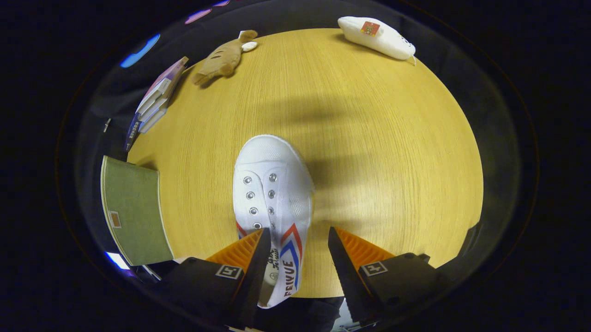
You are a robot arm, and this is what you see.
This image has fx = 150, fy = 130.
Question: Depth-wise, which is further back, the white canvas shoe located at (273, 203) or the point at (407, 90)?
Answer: the point at (407, 90)

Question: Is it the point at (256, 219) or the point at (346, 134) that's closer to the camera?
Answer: the point at (256, 219)

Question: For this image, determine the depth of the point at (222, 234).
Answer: 199 mm

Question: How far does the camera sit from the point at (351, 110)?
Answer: 179 mm

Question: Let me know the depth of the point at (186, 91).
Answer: 296 mm

